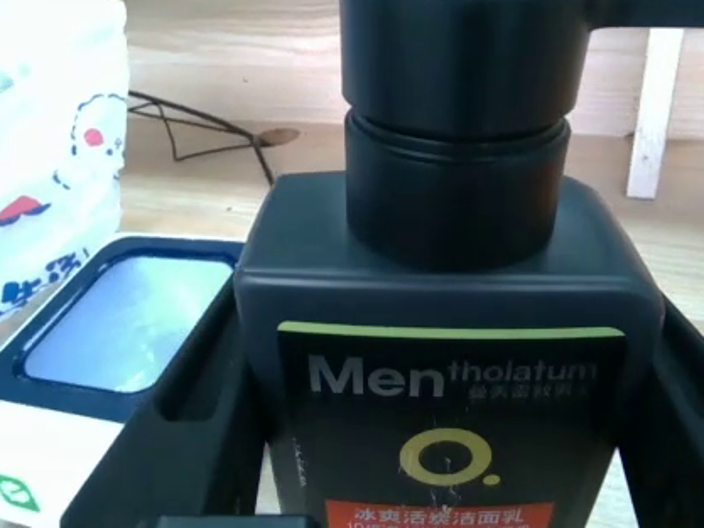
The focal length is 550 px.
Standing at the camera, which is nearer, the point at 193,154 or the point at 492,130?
the point at 492,130

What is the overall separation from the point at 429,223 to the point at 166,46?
598mm

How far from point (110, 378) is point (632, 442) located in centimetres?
16.4

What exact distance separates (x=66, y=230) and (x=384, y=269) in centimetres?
31.4

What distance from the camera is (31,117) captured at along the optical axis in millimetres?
322

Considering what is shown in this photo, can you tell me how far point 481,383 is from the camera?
3.17 inches

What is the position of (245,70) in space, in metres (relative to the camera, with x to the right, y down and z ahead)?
(-0.104, -0.194, 0.561)

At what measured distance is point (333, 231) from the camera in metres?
0.088

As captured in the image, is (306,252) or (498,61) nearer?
(498,61)

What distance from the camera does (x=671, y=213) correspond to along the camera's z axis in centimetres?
31.8

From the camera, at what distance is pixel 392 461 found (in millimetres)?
90

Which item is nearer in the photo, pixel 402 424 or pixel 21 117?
pixel 402 424

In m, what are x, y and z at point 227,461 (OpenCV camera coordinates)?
(-0.017, 0.027, 0.076)

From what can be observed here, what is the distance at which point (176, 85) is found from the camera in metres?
0.614

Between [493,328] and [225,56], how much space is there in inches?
21.76

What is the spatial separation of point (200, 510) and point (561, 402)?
0.053 meters

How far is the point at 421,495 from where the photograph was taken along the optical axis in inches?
3.68

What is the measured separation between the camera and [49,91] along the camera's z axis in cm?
33.0

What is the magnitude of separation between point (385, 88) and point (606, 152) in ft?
1.265

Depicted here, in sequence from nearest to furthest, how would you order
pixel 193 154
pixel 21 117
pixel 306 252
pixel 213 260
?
pixel 306 252 < pixel 213 260 < pixel 21 117 < pixel 193 154

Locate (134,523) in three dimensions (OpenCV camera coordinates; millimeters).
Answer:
(-25, 30, 65)

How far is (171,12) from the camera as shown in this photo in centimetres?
56.4

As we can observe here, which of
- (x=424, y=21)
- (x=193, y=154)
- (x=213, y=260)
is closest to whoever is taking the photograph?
(x=424, y=21)
